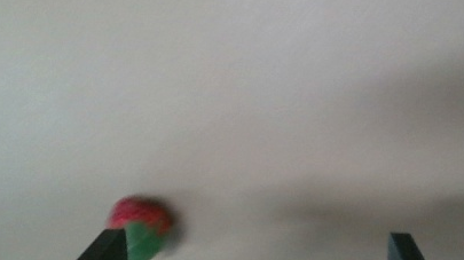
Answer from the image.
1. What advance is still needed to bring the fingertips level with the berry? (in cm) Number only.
6.6
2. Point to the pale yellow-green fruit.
Can't see any pale yellow-green fruit
